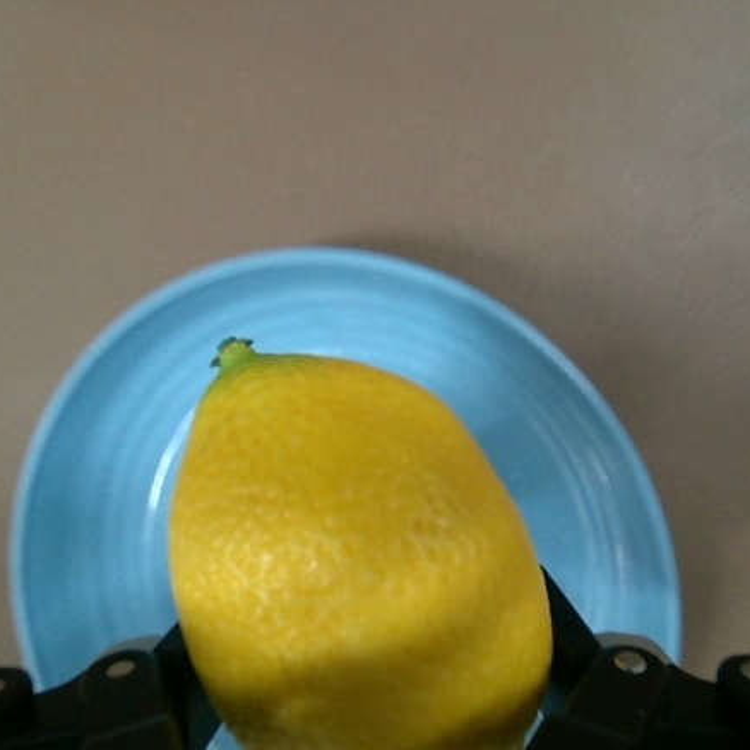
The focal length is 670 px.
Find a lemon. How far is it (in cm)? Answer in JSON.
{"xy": [357, 577], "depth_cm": 10.4}
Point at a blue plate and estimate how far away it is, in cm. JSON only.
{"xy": [88, 545], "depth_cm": 20.6}
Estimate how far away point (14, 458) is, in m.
0.23
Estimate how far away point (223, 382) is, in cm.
12.8
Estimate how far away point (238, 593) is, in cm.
10.5
